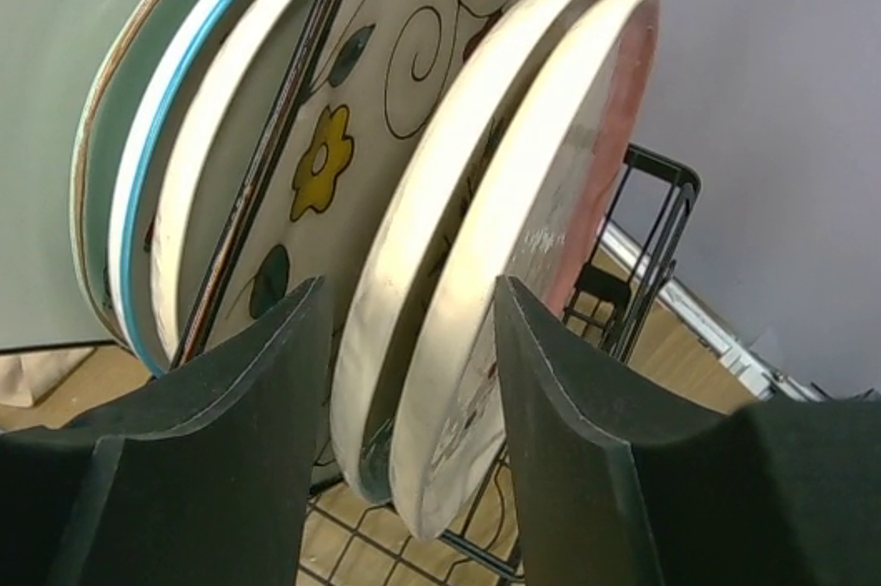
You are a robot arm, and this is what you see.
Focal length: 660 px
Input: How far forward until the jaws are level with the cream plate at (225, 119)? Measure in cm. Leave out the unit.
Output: 4.9
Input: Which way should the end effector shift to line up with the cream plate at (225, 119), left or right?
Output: left
